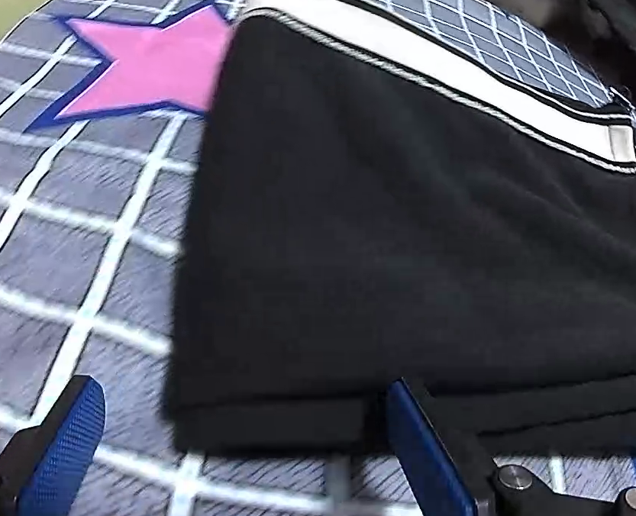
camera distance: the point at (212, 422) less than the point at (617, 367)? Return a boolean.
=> True
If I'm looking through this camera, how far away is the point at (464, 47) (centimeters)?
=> 37.8 cm.
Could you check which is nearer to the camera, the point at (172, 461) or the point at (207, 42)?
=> The point at (172, 461).
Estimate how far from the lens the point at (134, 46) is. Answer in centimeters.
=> 23.5 cm.
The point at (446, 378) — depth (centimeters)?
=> 13.6 cm.
